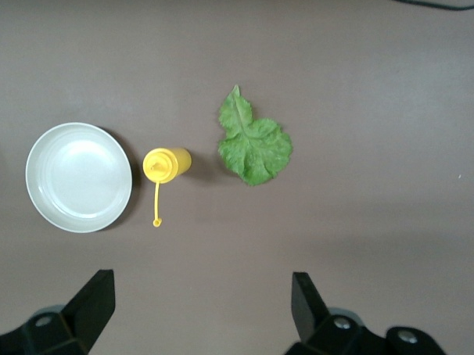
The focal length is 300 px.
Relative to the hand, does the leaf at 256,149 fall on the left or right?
Confirmed: right.
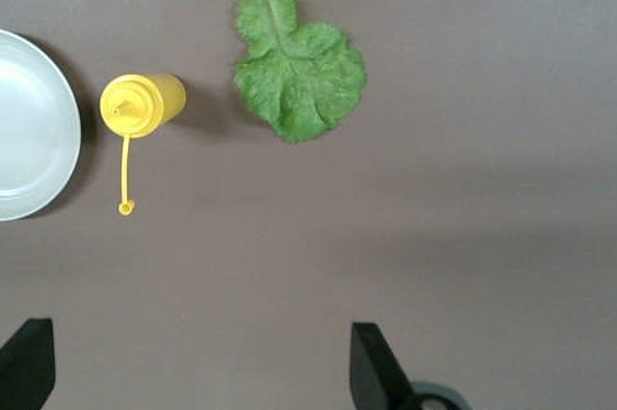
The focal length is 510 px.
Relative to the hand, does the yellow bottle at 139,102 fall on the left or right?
Confirmed: left.
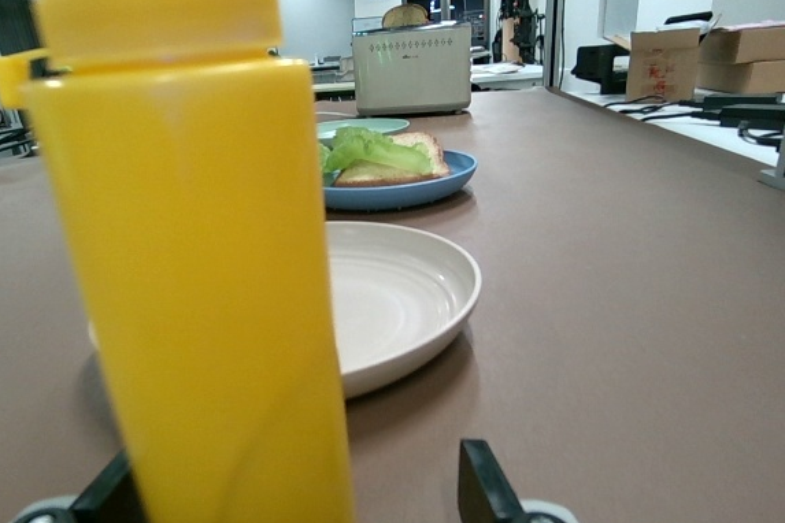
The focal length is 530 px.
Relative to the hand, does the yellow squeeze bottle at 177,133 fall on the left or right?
Confirmed: left.
